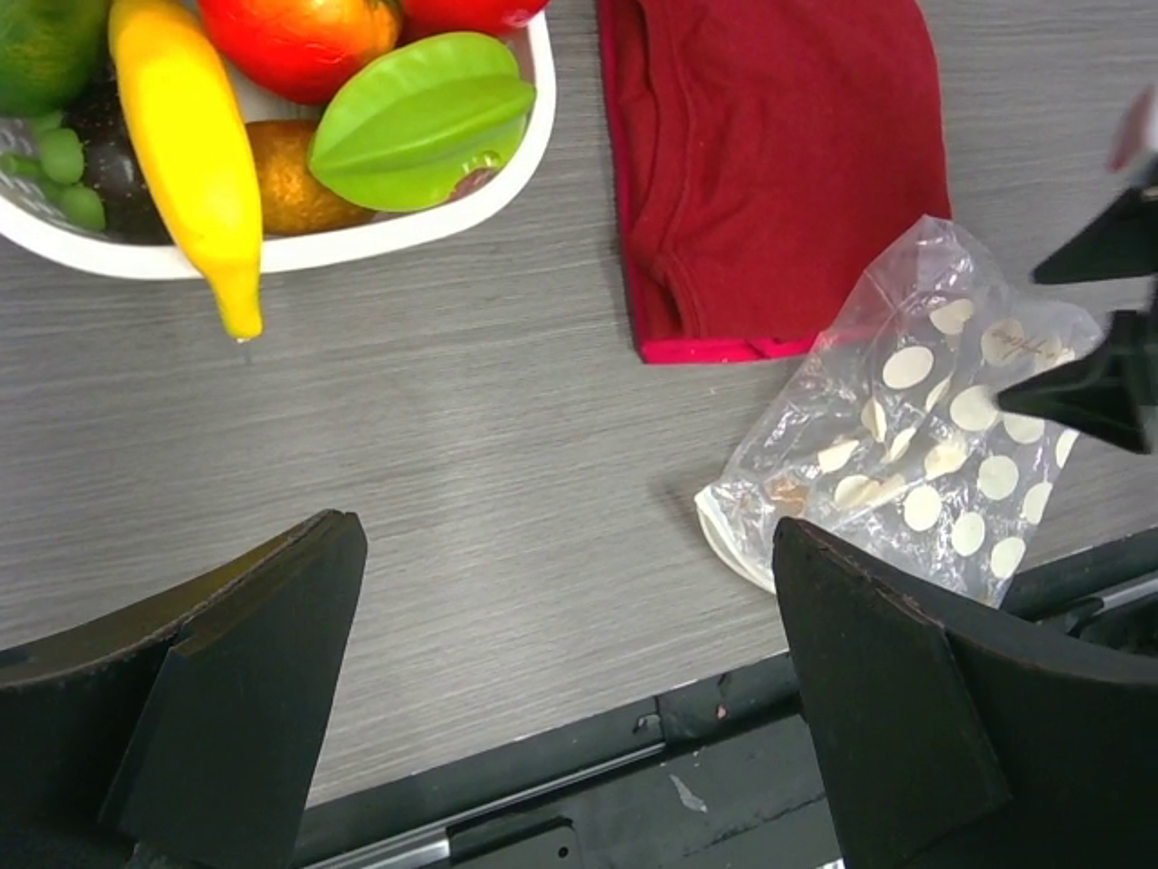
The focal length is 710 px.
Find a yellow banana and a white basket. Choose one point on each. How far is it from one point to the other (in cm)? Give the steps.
Yellow banana: pixel (183, 116), depth ≈ 23.8 cm
White basket: pixel (33, 225), depth ≈ 25.1 cm
Offset in the image plane ≈ 6.9 cm
Depth offset = 25.1 - 23.8 = 1.3 cm
Total distance = √(offset in the image plane² + depth offset²) = √(6.9² + 1.3²) = 7.0 cm
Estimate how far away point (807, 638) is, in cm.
12.7
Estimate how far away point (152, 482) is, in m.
0.34
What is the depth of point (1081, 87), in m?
0.55
